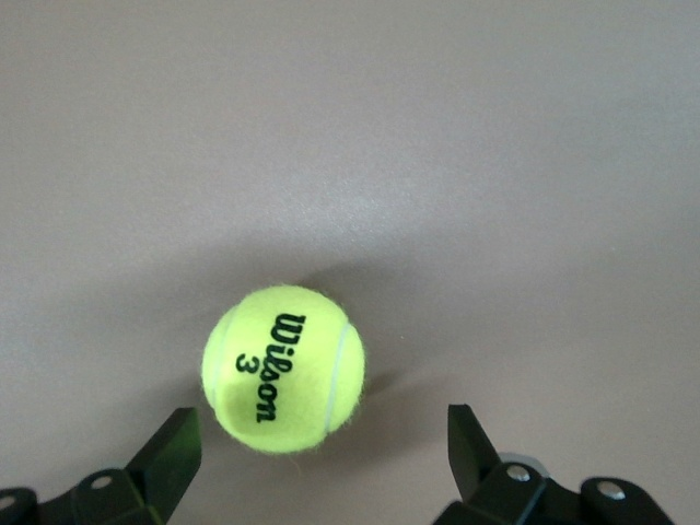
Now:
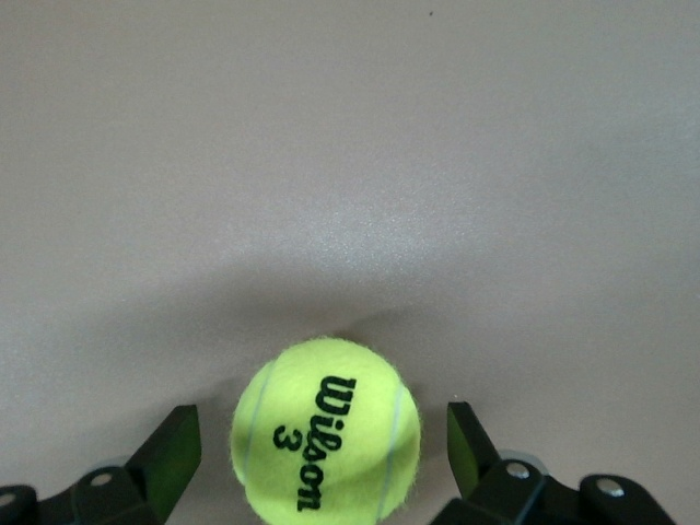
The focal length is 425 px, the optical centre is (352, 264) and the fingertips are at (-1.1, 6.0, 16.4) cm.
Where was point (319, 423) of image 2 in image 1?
[273, 351]
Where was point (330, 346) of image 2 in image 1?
[286, 290]
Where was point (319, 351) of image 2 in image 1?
[276, 294]
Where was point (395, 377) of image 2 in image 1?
[342, 316]
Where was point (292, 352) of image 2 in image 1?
[253, 296]
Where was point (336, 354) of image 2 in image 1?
[290, 297]
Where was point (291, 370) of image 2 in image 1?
[251, 309]
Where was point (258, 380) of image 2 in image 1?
[224, 320]
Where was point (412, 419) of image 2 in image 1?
[356, 350]
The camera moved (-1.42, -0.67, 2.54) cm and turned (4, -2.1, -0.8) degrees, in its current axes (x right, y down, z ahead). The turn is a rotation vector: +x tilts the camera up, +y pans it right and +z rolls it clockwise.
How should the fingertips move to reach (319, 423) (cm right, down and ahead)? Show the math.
In image 1: (273, 351)
Lens distortion: small
With the camera's turn undone = (273, 351) rotated by (-4, 2.1, 0.8) degrees = (286, 381)
Shift in y = 381 - 423 = -42 px
Pixels from centre = 381 - 264 = 117 px
Depth = (focal length * move down - pixels from centre * move ahead) / shift = (425 * (-0.67) - 117 * 2.54) / (-42) = (-284.75 - 297.18) / (-42) = -581.93 / (-42) = 13.9 cm
Right of the camera = (x - centre x) * depth / focal length = (319 - 352) * 13.9 / 425 = -1.1 cm
Down from the camera = (y - centre y) * depth / focal length = (423 - 264) * 13.9 / 425 = 5.2 cm
From the fingertips = (right, down, depth) - fingertips = (-1.1, 5.2, 13.9) - (-1.1, 6.0, 16.4) = (0.0, -0.8, -2.5) cm
Between the fingers? maybe
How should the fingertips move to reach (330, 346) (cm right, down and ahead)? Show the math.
In image 1: (286, 290)
Lens distortion: small
With the camera's turn undone = (286, 290) rotated by (-4, 2.1, 0.8) degrees = (301, 319)
Shift in x = 301 - 330 = -29 px
Pixels from centre = 301 - 352 = -51 px
Depth = (focal length * move right - pixels from centre * move ahead) / shift = (425 * (-1.42) - (-51) * 2.54) / (-29) = (-603.5 - (-129.54)) / (-29) = -473.96 / (-29) = 16.3 cm
Right of the camera = (x - centre x) * depth / focal length = (330 - 352) * 16.3 / 425 = -0.8 cm
Down from the camera = (y - centre y) * depth / focal length = (346 - 264) * 16.3 / 425 = 3.1 cm
From the fingertips = (right, down, depth) - fingertips = (-0.8, 3.1, 16.3) - (-1.1, 6.0, 16.4) = (0.3, -2.9, -0.1) cm
Between the fingers? no
